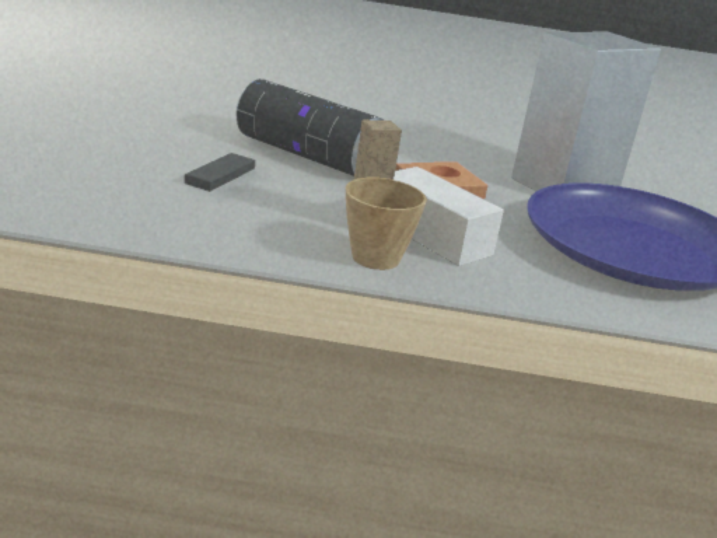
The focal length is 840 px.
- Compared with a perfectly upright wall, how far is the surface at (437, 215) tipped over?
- 0°.
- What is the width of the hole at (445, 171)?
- 2.7 cm.
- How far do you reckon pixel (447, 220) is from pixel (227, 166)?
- 19.4 cm.
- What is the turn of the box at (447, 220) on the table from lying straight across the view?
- 49°.
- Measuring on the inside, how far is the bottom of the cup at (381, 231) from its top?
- 4.6 cm.
